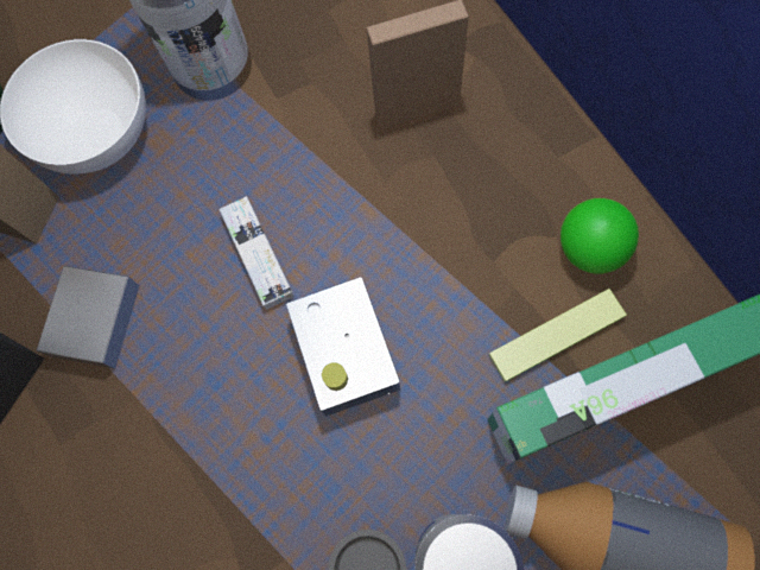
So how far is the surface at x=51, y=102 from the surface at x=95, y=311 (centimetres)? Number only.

18.3

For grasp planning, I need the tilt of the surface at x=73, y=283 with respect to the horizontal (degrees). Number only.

0

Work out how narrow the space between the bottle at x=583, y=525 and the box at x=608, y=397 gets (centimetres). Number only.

1.4

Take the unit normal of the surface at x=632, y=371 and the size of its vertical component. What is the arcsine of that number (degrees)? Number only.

90

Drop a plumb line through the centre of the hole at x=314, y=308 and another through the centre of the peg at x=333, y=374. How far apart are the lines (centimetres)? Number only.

5.1

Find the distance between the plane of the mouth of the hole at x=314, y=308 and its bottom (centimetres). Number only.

0.5

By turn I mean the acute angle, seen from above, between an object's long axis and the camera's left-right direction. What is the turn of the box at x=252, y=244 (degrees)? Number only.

64

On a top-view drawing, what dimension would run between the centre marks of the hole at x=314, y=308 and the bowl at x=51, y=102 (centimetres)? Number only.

23.8

